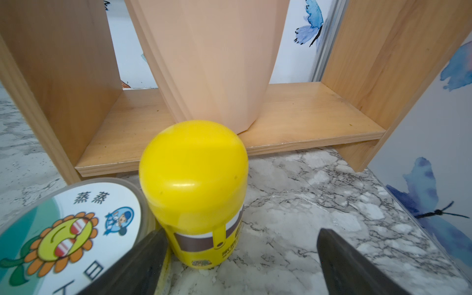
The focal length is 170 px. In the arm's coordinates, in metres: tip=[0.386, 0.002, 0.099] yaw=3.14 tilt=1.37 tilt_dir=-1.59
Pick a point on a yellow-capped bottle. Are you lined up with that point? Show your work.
Yellow-capped bottle: at (192, 173)
Going straight down, the gripper lands at: (232, 288)
Gap right in the image ≈ -0.027 m
Gap up in the image ≈ 0.020 m
Image right, in the arm's axes = (cos(yaw), sin(yaw)) = (cos(3.14), sin(3.14)) = (-1.000, 0.002)
Image up, in the arm's axes = (-sin(yaw), cos(yaw)) = (-0.002, -1.000)
Move = gap right × image right + gap up × image up = -0.027 × (-1.000, 0.002) + 0.020 × (-0.002, -1.000) = (0.027, -0.020) m
Target = tip + move = (0.386, 0.002) + (0.027, -0.020) = (0.413, -0.018) m
Distance to move = √(0.027² + (-0.020)²) = 0.034 m
Lined up (within 0.02 m)? 0.034 ≥ 0.02, so no
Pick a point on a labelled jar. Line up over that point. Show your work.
Labelled jar: at (69, 224)
Going straight down, the gripper lands at: (232, 288)
Gap right in the image ≈ -0.100 m
Gap up in the image ≈ 0.006 m
Image right, in the arm's axes = (cos(yaw), sin(yaw)) = (cos(3.14), sin(3.14)) = (-1.000, 0.002)
Image up, in the arm's axes = (-sin(yaw), cos(yaw)) = (-0.002, -1.000)
Move = gap right × image right + gap up × image up = -0.100 × (-1.000, 0.002) + 0.006 × (-0.002, -1.000) = (0.100, -0.006) m
Target = tip + move = (0.386, 0.002) + (0.100, -0.006) = (0.486, -0.004) m
Distance to move = √(0.100² + (-0.006)²) = 0.100 m
Lined up already (within 0.02 m)? 0.100 ≥ 0.02, so no
